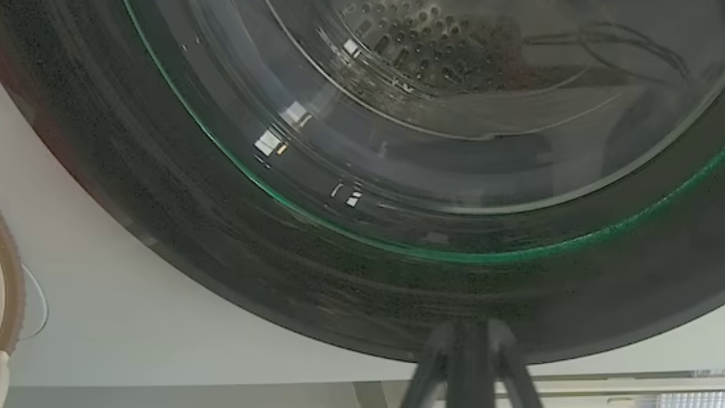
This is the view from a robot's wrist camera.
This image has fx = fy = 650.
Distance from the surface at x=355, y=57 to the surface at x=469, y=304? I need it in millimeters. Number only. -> 167
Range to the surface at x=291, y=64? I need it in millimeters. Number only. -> 417
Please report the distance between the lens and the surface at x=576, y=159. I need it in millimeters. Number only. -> 385
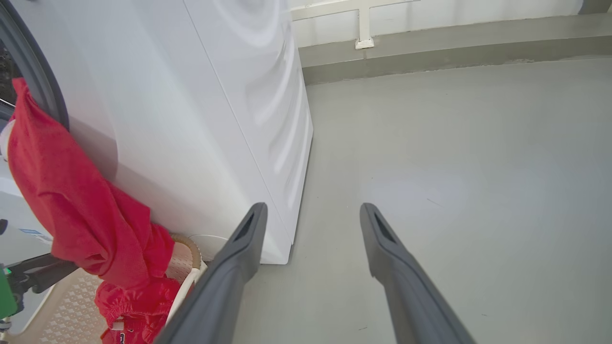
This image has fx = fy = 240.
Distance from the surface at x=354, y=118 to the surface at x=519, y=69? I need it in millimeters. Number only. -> 637
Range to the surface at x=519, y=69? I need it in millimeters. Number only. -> 807
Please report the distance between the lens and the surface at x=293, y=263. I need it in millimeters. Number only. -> 487
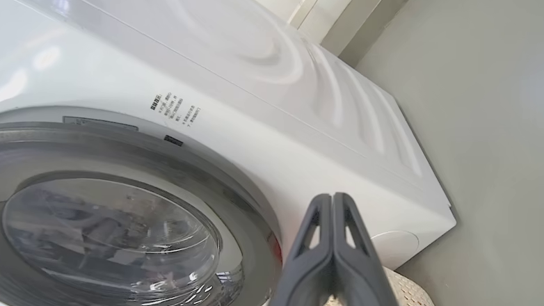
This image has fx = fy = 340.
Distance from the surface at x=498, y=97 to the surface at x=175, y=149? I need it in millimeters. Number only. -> 620
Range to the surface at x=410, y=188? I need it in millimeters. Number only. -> 548
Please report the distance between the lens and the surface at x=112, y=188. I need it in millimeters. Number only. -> 470
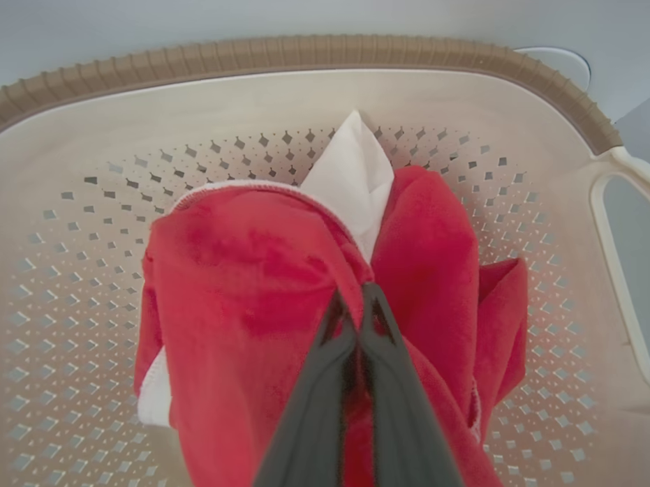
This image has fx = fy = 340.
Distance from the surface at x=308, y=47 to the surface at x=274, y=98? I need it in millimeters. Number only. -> 33
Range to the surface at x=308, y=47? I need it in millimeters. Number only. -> 174
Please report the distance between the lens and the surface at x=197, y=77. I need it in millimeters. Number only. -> 180
